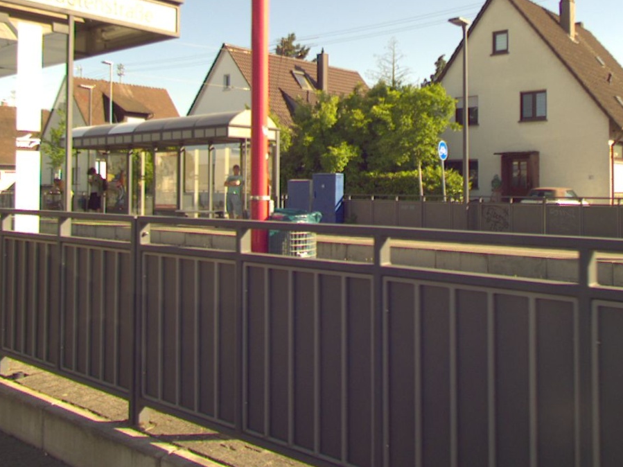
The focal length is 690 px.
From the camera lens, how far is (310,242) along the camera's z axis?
14.1 metres

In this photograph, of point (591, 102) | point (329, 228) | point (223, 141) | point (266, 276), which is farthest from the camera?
point (591, 102)

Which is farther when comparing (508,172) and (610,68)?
(610,68)

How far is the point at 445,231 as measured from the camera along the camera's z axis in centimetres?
1515

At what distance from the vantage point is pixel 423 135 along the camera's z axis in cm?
2291

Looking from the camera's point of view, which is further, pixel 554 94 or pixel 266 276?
pixel 554 94

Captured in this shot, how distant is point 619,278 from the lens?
10.0m

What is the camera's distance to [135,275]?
1091cm

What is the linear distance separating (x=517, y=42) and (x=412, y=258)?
19.7m

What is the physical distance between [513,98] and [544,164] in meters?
3.09

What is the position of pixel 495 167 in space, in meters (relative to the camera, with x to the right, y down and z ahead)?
(8.00, -2.80, 29.85)

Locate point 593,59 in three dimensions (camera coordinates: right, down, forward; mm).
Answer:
(13699, -8187, 32780)

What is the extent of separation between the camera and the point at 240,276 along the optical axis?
34.4ft

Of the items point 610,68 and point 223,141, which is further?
point 610,68

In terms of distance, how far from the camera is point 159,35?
19.2ft

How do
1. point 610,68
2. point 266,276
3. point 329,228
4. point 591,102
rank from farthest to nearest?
point 610,68
point 591,102
point 329,228
point 266,276

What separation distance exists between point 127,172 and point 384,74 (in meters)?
19.5

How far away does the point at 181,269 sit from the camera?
1119 cm

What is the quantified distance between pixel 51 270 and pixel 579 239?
31.5 ft

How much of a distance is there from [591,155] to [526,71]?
14.5ft

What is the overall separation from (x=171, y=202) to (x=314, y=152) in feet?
28.0

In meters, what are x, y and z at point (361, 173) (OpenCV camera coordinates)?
(2.17, -2.55, 30.04)

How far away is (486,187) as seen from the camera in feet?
99.0
